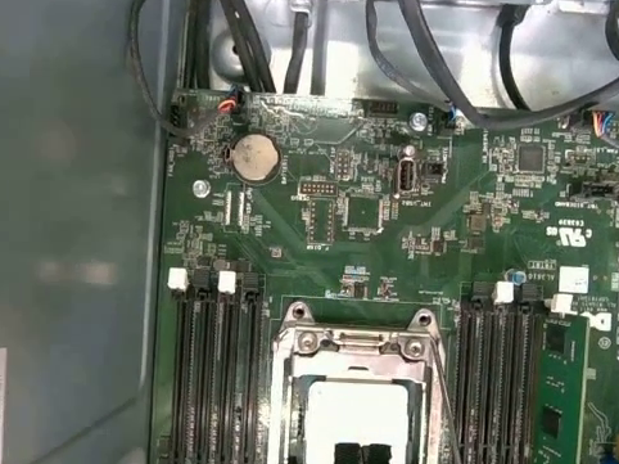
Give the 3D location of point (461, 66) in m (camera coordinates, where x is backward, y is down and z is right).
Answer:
(-0.244, -0.078, 0.072)

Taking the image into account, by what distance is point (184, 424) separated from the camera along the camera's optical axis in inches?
8.69

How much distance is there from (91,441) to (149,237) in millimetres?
85

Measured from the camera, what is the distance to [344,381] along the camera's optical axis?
21.4 cm

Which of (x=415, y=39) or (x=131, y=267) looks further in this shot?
(x=131, y=267)

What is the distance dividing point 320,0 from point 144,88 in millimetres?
102

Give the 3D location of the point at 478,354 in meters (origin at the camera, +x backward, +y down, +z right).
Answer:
(-0.217, 0.054, 0.074)

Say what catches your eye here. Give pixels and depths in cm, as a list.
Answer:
- lowered cpu cover (351, 347): 21.6 cm

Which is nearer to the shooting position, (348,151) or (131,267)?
(131,267)

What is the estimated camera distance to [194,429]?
21.9 cm

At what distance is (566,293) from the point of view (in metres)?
0.221

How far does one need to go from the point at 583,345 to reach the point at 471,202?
7.6 centimetres

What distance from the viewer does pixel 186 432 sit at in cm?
22.1

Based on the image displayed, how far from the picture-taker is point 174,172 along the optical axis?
231 mm

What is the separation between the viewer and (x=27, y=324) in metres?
0.134

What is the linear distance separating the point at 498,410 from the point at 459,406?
1.8cm

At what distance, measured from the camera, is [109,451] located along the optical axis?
188 mm

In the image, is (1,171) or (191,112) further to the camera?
(191,112)
